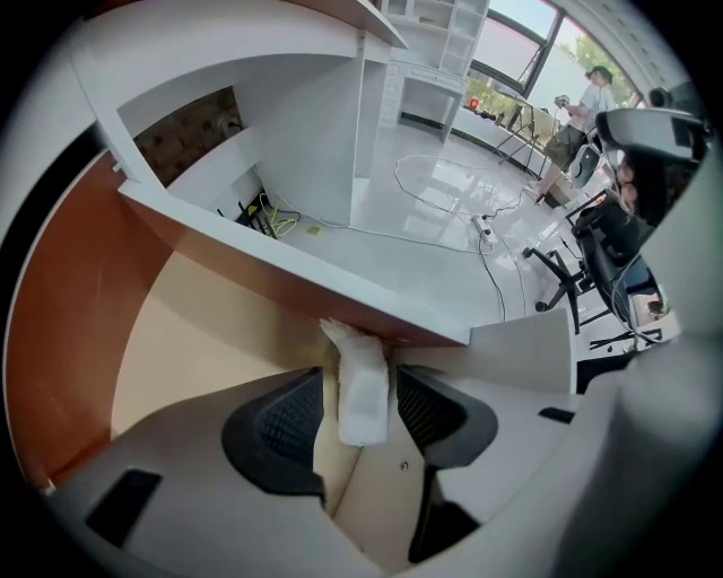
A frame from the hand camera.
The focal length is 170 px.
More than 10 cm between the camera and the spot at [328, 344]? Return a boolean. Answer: True
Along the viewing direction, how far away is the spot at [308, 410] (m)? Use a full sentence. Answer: From where the picture was taken, the spot at [308, 410] is about 0.08 m away.
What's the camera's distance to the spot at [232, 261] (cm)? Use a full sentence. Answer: The distance between the lens and the spot at [232, 261] is 9 cm.
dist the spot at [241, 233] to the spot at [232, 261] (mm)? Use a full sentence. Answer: From the spot at [241, 233] to the spot at [232, 261] it is 29 mm.
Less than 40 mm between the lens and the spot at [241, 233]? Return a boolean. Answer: False
